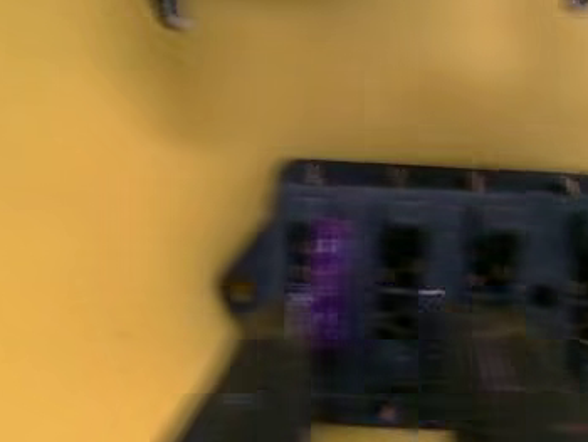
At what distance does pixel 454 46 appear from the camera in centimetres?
13.9

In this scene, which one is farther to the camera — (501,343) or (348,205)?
(348,205)

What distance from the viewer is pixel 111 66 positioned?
0.427 feet

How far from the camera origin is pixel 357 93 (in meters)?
0.134

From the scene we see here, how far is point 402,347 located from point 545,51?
0.075 m

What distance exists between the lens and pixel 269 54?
0.134 meters

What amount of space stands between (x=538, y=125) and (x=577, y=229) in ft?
0.113

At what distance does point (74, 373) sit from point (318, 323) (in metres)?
0.048

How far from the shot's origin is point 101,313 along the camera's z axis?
0.122 metres

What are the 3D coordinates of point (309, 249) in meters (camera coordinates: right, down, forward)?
(0.002, 0.005, 0.109)

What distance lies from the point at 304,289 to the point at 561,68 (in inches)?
3.04

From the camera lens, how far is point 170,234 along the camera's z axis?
0.411 feet

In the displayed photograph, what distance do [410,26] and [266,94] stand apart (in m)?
0.035

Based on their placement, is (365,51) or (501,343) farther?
(365,51)

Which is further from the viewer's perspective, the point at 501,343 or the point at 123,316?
the point at 123,316

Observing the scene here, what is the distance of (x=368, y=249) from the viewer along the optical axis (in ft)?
0.356

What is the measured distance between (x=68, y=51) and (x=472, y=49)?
82 millimetres

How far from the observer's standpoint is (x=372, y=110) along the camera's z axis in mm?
133

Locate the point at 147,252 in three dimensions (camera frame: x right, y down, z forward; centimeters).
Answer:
(-2.8, 0.6, 12.4)

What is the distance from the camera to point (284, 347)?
0.262 feet

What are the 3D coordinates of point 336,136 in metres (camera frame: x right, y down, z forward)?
(0.008, -0.016, 0.131)
